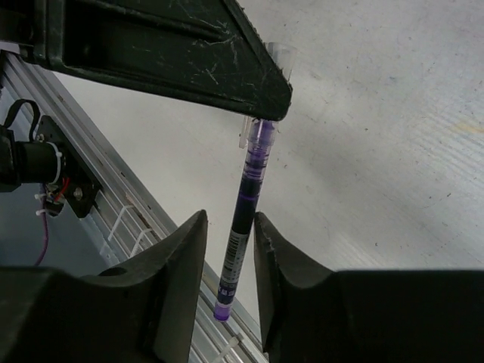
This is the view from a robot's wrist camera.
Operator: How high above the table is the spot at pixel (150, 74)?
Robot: 16.7 cm
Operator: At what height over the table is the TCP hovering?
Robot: 11.8 cm
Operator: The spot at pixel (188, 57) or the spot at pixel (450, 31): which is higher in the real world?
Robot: the spot at pixel (188, 57)
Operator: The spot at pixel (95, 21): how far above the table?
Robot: 18.1 cm
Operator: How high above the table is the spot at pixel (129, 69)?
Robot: 17.1 cm
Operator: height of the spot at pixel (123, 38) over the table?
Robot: 17.4 cm
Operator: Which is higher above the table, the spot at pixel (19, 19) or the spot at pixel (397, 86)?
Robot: the spot at pixel (19, 19)
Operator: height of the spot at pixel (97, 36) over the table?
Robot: 18.0 cm
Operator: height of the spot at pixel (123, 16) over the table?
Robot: 17.7 cm
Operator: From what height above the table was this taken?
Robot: 23.8 cm
